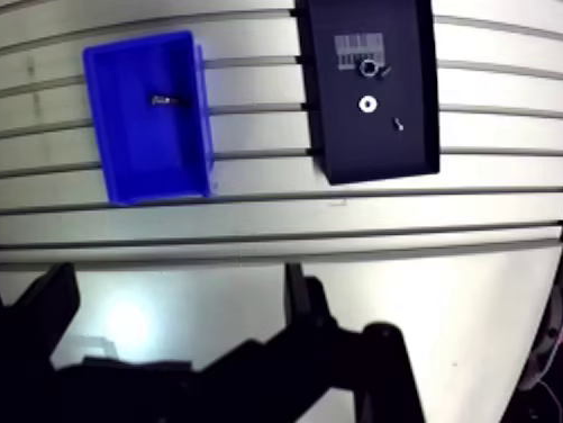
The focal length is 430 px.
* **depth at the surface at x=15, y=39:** 15.3 inches
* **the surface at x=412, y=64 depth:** 16.7 inches
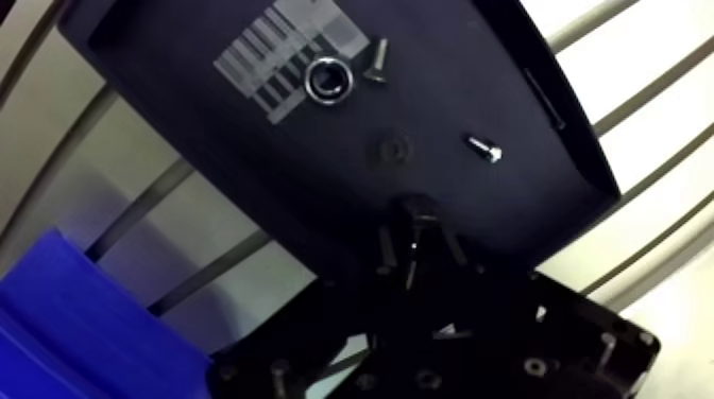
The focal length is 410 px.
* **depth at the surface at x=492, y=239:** 7.3 inches
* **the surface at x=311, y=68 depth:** 5.5 inches
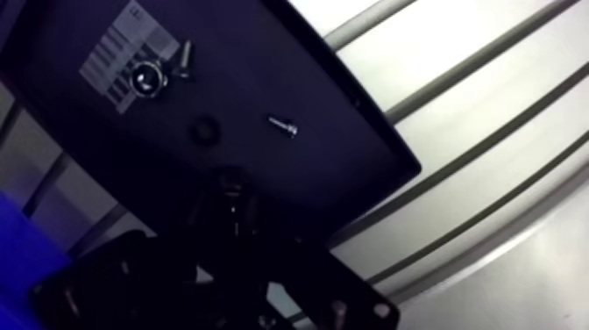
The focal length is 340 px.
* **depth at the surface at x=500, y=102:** 6.5 inches
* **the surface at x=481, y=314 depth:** 9.5 inches
